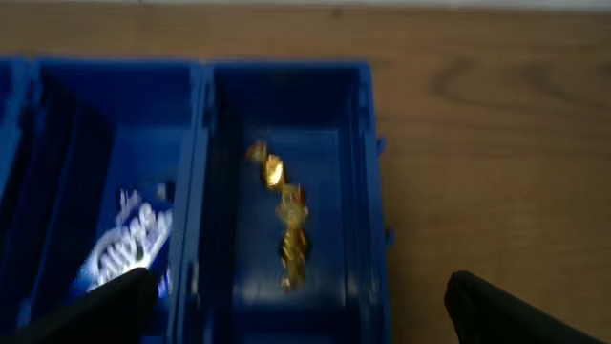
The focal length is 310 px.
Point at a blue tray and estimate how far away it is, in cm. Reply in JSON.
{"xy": [298, 105], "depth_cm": 22.3}
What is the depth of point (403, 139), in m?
0.264
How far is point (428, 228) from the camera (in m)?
0.241
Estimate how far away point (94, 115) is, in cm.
22.2
